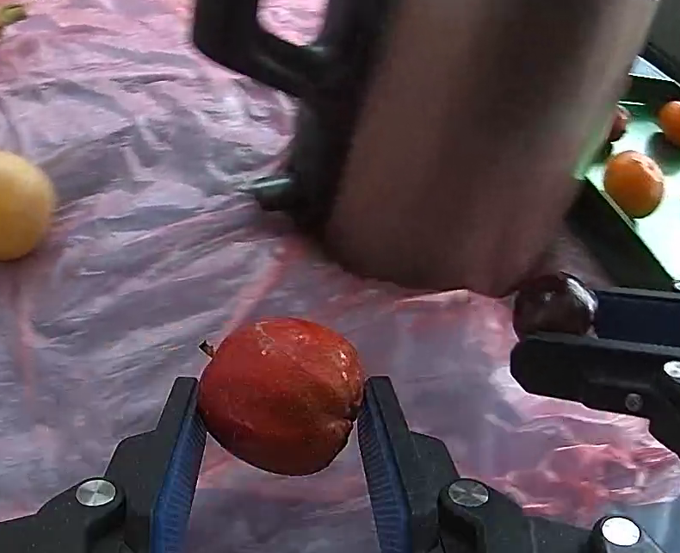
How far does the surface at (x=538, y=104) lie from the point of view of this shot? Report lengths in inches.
6.9 inches
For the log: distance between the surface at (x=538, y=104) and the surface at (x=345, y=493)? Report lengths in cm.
15.0 centimeters
